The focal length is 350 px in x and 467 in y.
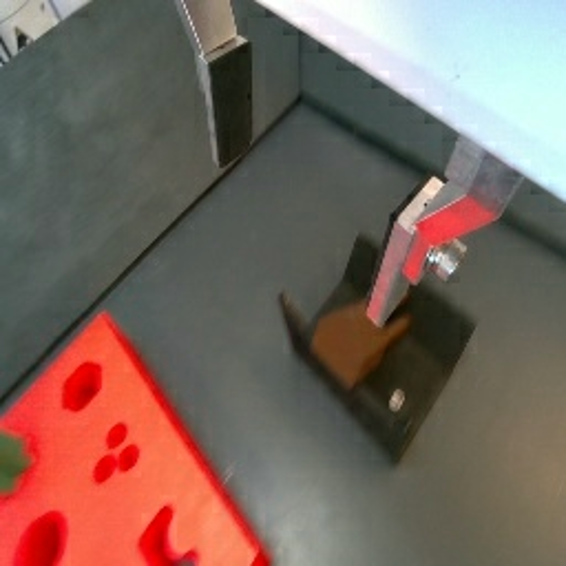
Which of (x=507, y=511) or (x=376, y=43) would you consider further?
(x=507, y=511)

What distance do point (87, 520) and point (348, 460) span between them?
0.674 feet

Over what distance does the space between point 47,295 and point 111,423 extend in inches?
7.01

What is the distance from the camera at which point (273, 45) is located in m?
0.479

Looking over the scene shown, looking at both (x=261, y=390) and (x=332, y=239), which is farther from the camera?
(x=332, y=239)

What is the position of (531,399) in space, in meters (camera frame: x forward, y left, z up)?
(0.281, -0.209, -0.070)

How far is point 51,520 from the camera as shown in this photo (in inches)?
10.75

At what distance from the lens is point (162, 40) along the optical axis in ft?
1.393

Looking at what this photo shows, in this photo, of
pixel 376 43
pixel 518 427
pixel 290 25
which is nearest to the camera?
pixel 376 43

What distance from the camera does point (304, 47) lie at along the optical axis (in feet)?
1.616

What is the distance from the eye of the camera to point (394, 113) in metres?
0.414

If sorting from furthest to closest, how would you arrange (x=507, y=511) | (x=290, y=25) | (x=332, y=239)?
1. (x=290, y=25)
2. (x=332, y=239)
3. (x=507, y=511)

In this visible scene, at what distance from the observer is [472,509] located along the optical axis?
0.256 meters

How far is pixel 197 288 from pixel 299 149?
197 mm

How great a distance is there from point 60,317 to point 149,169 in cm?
16.6

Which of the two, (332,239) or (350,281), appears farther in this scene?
(332,239)

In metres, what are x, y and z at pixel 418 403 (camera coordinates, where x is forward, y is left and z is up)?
(0.289, -0.120, -0.074)

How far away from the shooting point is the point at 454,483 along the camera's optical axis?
266mm

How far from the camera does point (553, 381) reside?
283mm

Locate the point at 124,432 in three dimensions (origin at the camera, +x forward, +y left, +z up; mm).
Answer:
(292, 128, -93)

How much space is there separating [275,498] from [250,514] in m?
0.022

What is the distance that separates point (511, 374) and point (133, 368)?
12.91 inches

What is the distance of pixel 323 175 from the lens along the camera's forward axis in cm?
43.4
